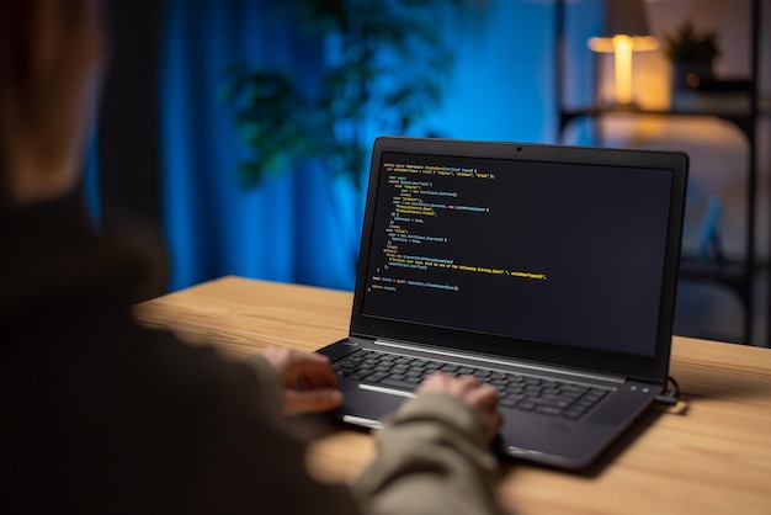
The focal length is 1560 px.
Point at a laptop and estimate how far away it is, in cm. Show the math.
Pixel: (519, 285)
Opposite edges: (356, 285), (674, 285)
Size in the image = 674 - 356 = 318 px
Actual size: about 35.8 cm
Distance = focal length * actual size / size in the image = 1560 * 35.8 / 318 = 175.6 cm
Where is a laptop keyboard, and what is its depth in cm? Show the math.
Pixel: (503, 381)
Opposite edges: (335, 361), (599, 401)
Size in the image = sqrt((599 - 335)^2 + (401 - 361)^2) = 267 px
Actual size: about 28.9 cm
Distance = focal length * actual size / size in the image = 1560 * 28.9 / 267 = 168.9 cm
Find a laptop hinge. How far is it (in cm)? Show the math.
Pixel: (499, 362)
Opposite edges: (373, 343), (625, 380)
Size in the image = sqrt((625 - 373)^2 + (380 - 343)^2) = 255 px
Actual size: about 28.4 cm
Distance = focal length * actual size / size in the image = 1560 * 28.4 / 255 = 173.7 cm
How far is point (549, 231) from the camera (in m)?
1.766
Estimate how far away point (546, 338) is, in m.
1.750
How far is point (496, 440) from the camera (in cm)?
154.2
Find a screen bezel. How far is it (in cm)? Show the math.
Pixel: (512, 344)
Opposite edges: (362, 243), (678, 272)
Size in the image = sqrt((678 - 362)^2 + (272 - 243)^2) = 317 px
Actual size: about 35.5 cm
Distance = focal length * actual size / size in the image = 1560 * 35.5 / 317 = 174.7 cm
